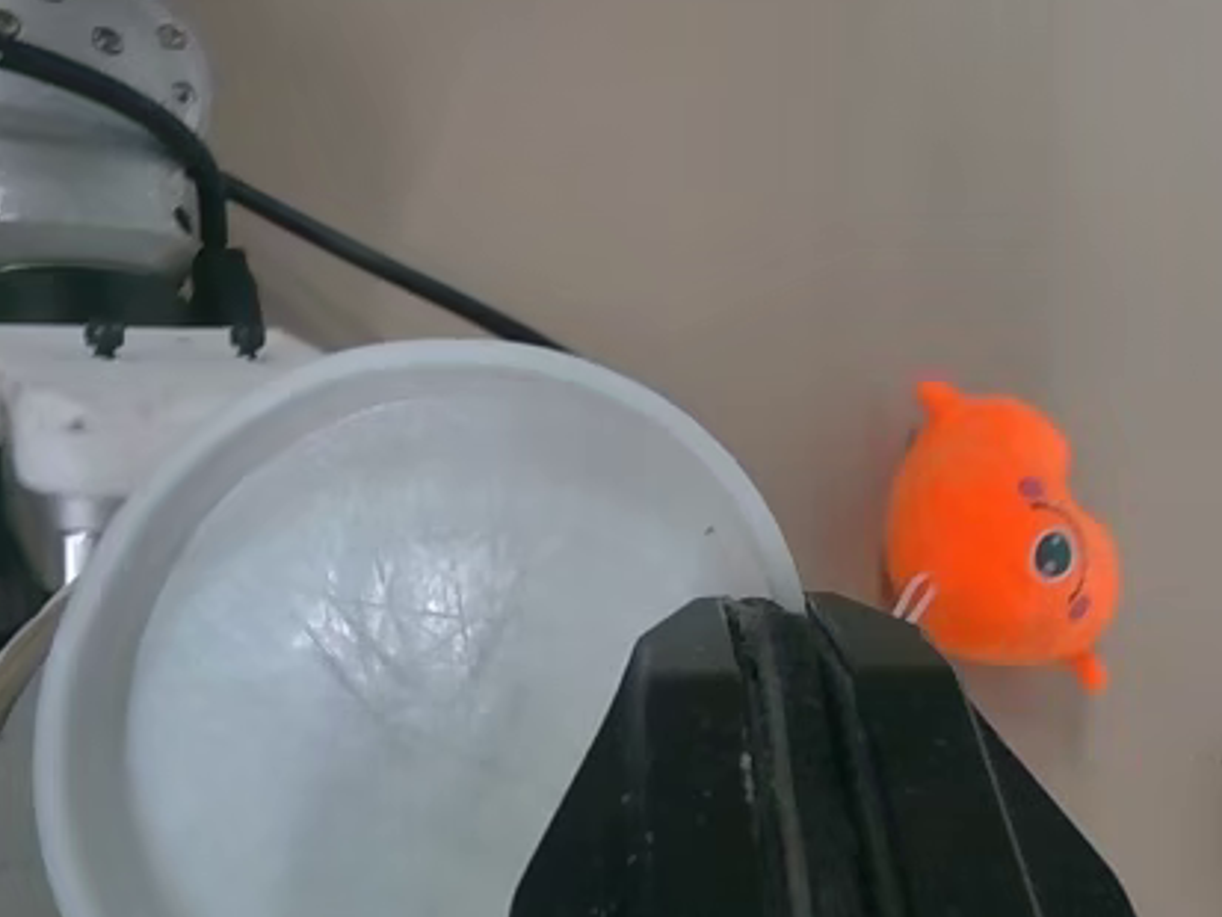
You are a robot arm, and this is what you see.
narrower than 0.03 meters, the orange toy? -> Nope.
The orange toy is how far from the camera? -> 0.332 meters.
